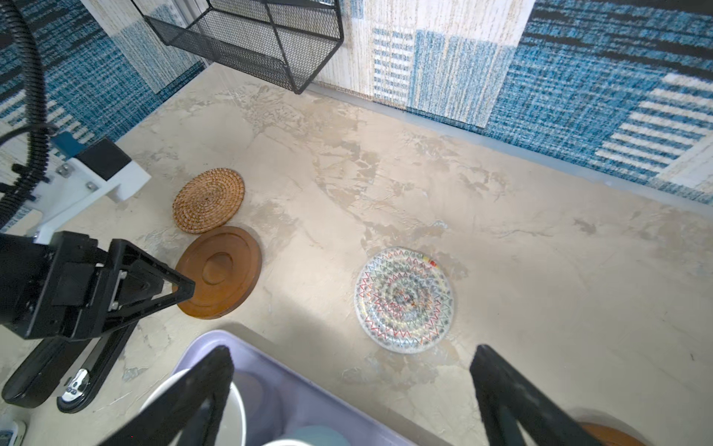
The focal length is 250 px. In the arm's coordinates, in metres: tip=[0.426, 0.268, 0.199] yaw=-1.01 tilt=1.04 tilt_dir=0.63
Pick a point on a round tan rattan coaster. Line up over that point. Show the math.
Round tan rattan coaster: at (209, 199)
Spot straight below the gripper: (370, 381)
Gap right in the picture ~ -0.228 m
Gap up in the picture ~ 0.219 m
Picture right, in the arm's axes = (cos(yaw), sin(yaw)) = (cos(-1.01), sin(-1.01)) = (0.532, -0.847)
Picture up, in the arm's axes = (-sin(yaw), cos(yaw)) = (0.847, 0.532)
Move = gap right * picture right + gap up * picture up = -0.228 * (0.532, -0.847) + 0.219 * (0.847, 0.532) = (0.064, 0.310) m
Target = tip + move = (0.426, 0.268) + (0.064, 0.310) = (0.490, 0.578) m
Length of the move = sqrt(0.064**2 + 0.310**2) = 0.317 m
Already lined up (within 0.02 m)? 0.317 >= 0.02, so no
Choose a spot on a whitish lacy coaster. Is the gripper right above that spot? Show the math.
Whitish lacy coaster: at (402, 293)
Spot straight below the gripper: (370, 381)
Gap right in the picture ~ 0.038 m
Gap up in the picture ~ 0.076 m
Picture right, in the arm's axes = (cos(yaw), sin(yaw)) = (cos(-1.01), sin(-1.01)) = (0.532, -0.847)
Picture up, in the arm's axes = (-sin(yaw), cos(yaw)) = (0.847, 0.532)
Move = gap right * picture right + gap up * picture up = 0.038 * (0.532, -0.847) + 0.076 * (0.847, 0.532) = (0.085, 0.008) m
Target = tip + move = (0.426, 0.268) + (0.085, 0.008) = (0.511, 0.276) m
Length of the move = sqrt(0.085**2 + 0.008**2) = 0.085 m
Lined up (within 0.02 m)? 0.085 >= 0.02, so no
